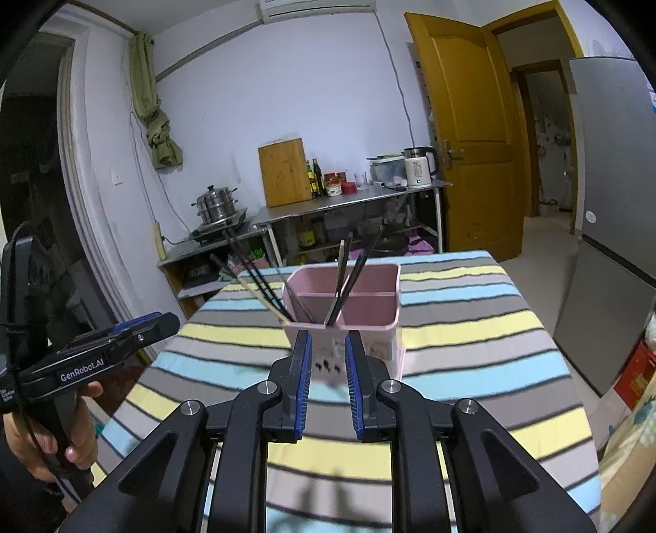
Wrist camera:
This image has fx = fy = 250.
In terms of distance to the camera, between the spot at pixel 286,205 and the spot at pixel 320,486 the larger belongs to the spot at pixel 286,205.
In terms of distance to the camera, between the spot at pixel 155,399 and the spot at pixel 383,66 the larger belongs to the spot at pixel 383,66.
In terms of distance to the camera, between the spot at pixel 343,150 and the spot at pixel 148,294 the larger belongs to the spot at pixel 343,150.
The depth of the spot at pixel 349,102 is 145 cm.
From the spot at pixel 286,205 to the spot at pixel 320,486 it is 160 cm.
Taking depth into account, the spot at pixel 383,66 and the spot at pixel 349,102 are 42 cm apart.
From the spot at pixel 155,399 to the spot at pixel 148,294 it is 111 cm.
